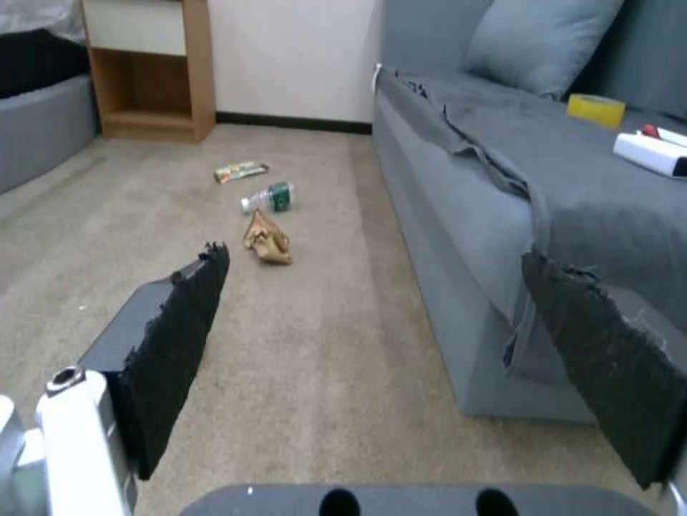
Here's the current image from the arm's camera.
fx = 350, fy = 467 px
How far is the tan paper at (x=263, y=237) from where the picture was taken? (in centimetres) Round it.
Close to 90 centimetres.
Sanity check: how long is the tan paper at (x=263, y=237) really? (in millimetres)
Probably 156 millimetres.
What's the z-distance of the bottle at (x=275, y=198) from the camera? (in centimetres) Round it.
I'd estimate 109 centimetres.
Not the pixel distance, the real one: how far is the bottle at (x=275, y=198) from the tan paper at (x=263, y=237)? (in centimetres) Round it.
roughly 21 centimetres
